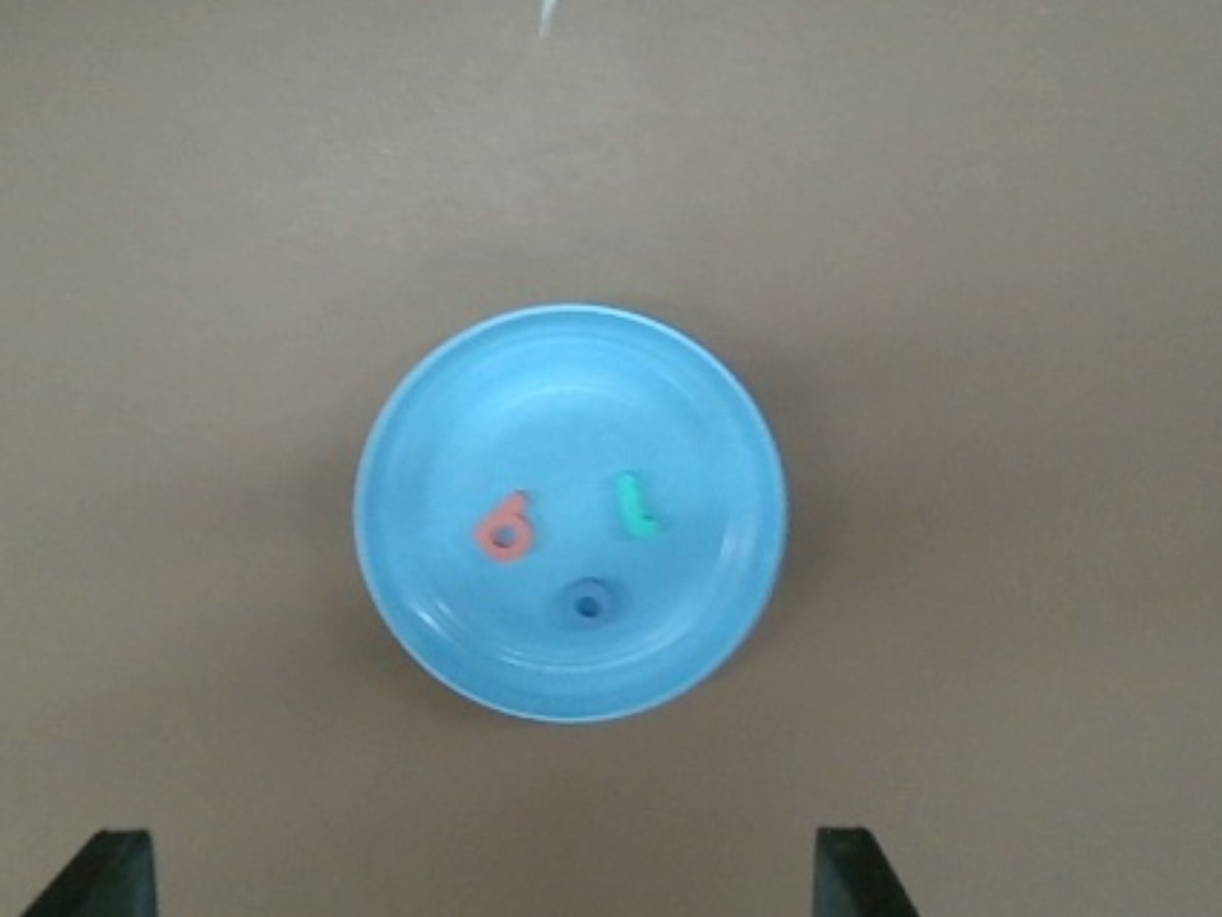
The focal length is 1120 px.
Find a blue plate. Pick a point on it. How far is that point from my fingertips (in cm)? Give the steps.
Where the fingertips would meet: at (489, 853), depth ≈ 16.4 cm
Blue plate: at (572, 491), depth ≈ 53.2 cm
Ahead = object depth - fingertip depth = 53.2 - 16.4 = 36.8 cm
Right of the fingertips ≈ 1.6 cm
Down from the fingertips ≈ -3.3 cm
Distance = sqrt(ahead^2 + right^2 + down^2) = sqrt(36.8^2 + 1.6^2 + (-3.3)^2) = 37.0 cm
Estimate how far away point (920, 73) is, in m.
0.514
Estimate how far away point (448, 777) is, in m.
0.556
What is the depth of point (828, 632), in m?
0.552
